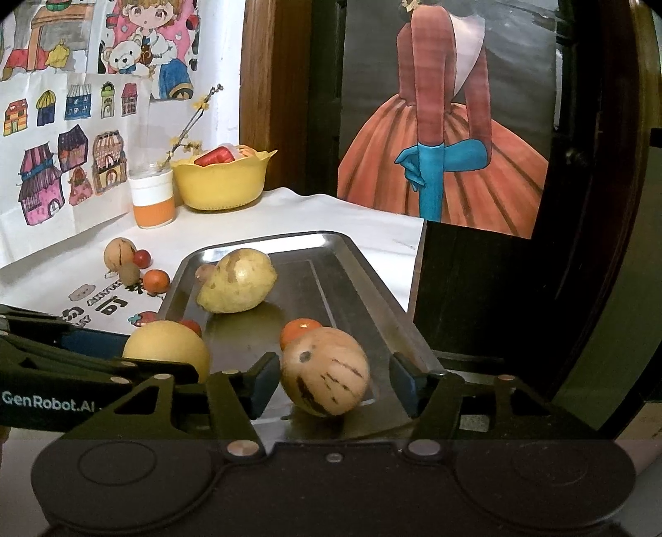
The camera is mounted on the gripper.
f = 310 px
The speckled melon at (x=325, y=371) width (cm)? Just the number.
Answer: 4.0
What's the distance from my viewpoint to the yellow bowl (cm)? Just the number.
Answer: 49.0
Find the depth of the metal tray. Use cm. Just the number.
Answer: 31.6
